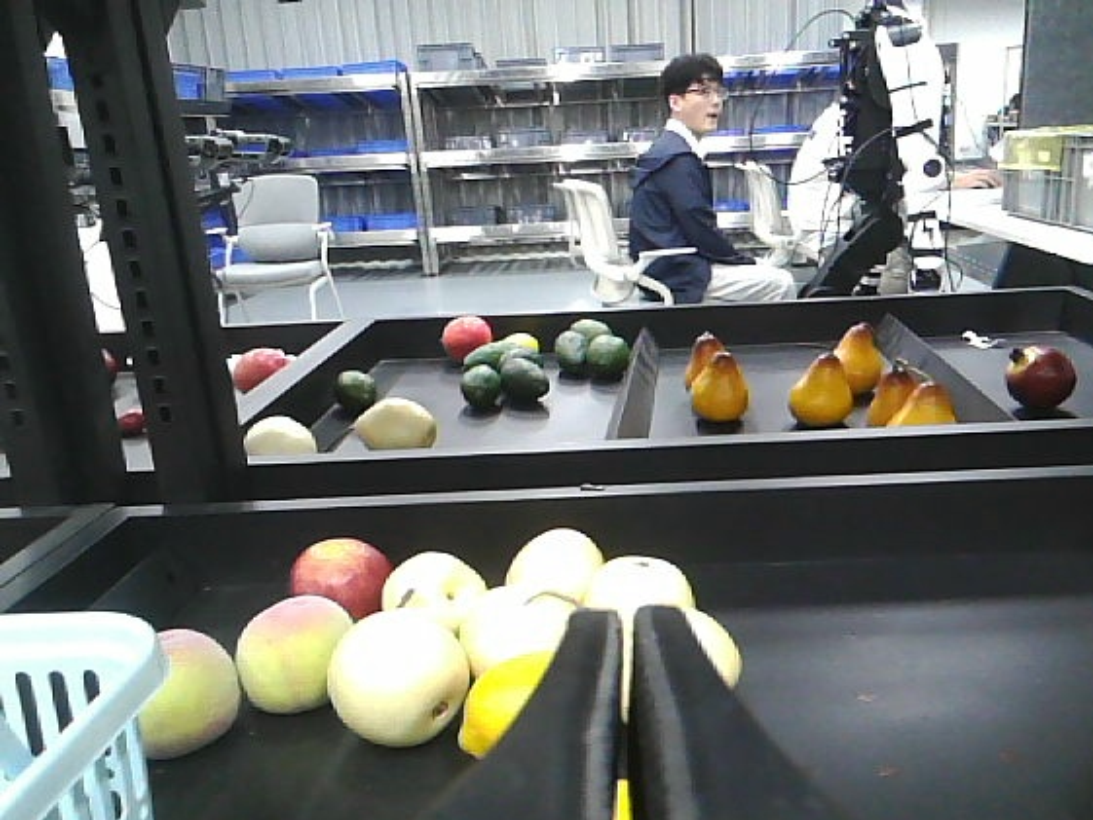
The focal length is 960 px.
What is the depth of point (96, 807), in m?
0.405
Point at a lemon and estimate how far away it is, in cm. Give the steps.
Position in the image: (503, 690)
Endpoints: (462, 747), (528, 652)
Apparent size = √((528 − 462)² + (747 − 652)²) = 116 px
Actual size ≈ 6.6 cm
Distance = focal length × actual size ÷ apparent size = 960 × 6.6 ÷ 116 = 54.6 cm
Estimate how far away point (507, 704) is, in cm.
56.1
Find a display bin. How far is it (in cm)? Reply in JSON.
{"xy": [963, 653], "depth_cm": 68.4}
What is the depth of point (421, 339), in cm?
160.9
